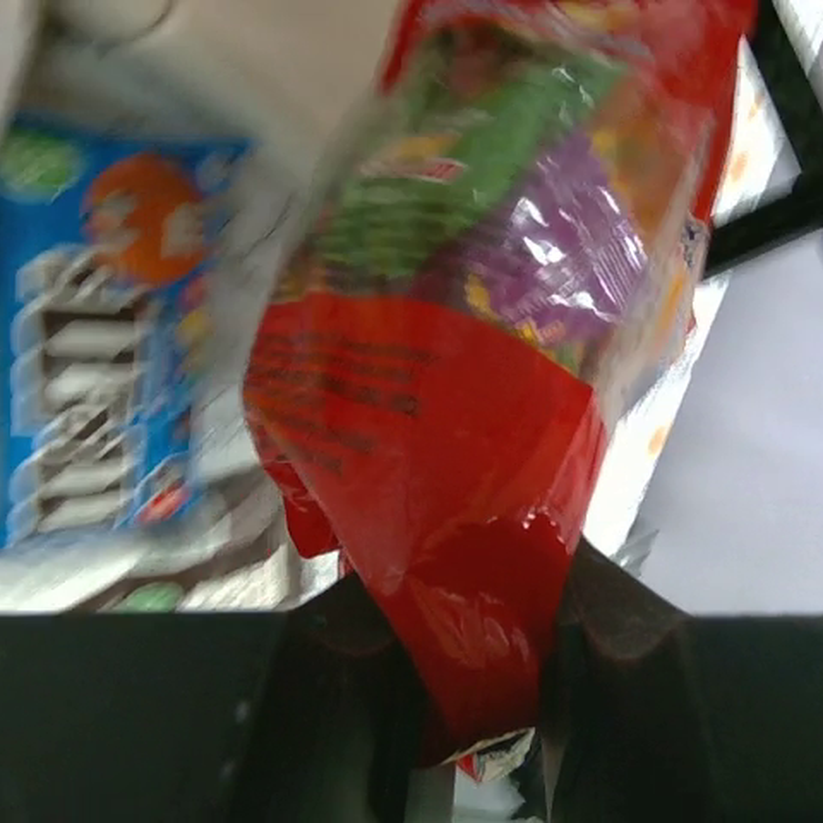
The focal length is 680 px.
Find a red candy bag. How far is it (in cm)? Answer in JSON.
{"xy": [458, 333], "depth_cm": 8.1}
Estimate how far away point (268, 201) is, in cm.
21.5
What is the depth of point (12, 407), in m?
0.163
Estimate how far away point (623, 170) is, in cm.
10.0
